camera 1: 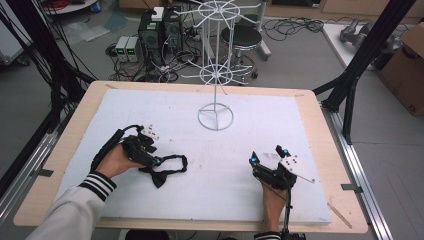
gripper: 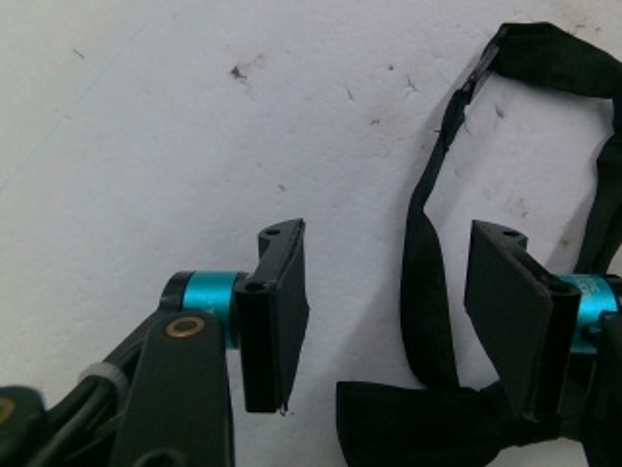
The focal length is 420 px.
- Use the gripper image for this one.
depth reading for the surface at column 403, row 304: 0.12 m
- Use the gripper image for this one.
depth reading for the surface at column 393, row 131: 0.14 m
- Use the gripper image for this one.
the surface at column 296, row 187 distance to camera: 0.14 m
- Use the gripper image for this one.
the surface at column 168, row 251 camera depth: 0.14 m
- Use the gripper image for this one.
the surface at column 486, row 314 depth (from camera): 0.09 m
